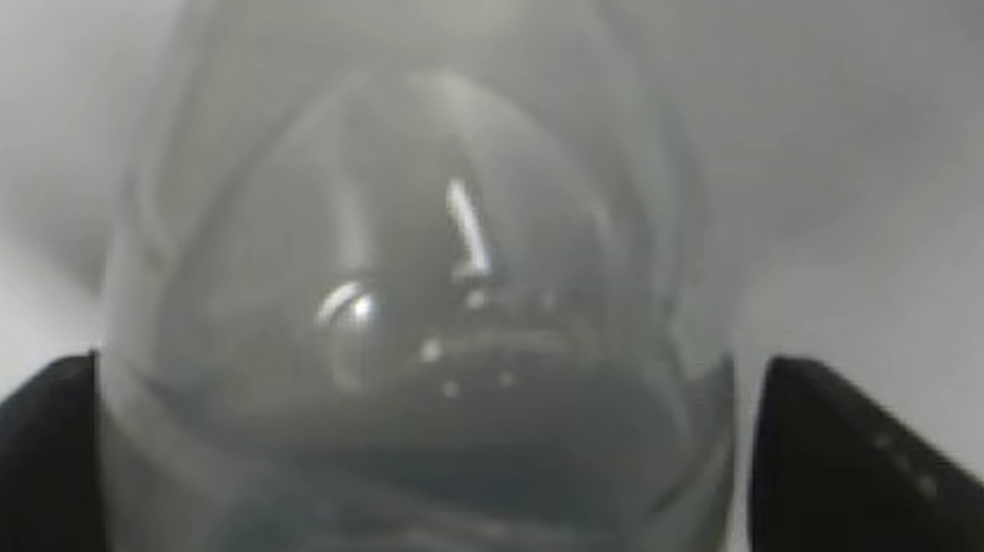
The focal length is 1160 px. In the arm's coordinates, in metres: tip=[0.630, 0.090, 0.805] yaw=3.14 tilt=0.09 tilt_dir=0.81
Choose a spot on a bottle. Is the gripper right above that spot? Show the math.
Bottle: pixel (409, 317)
Where the gripper would land: (435, 379)
Gap right in the picture: about -0.003 m
Gap up in the picture: about 0.004 m
Picture right, in the arm's axes = (cos(yaw), sin(yaw)) = (cos(3.14), sin(3.14)) = (-1.000, 0.002)
Picture up, in the arm's axes = (-sin(yaw), cos(yaw)) = (-0.002, -1.000)
Move = gap right * picture right + gap up * picture up = -0.003 * (-1.000, 0.002) + 0.004 * (-0.002, -1.000) = (0.003, -0.004) m
New position = tip + move = (0.630, 0.090) + (0.003, -0.004) = (0.633, 0.086) m
Distance to move = sqrt(0.003^2 + (-0.004)^2) = 0.005 m
Lined up (within 0.02 m)? 0.005 < 0.02, so yes
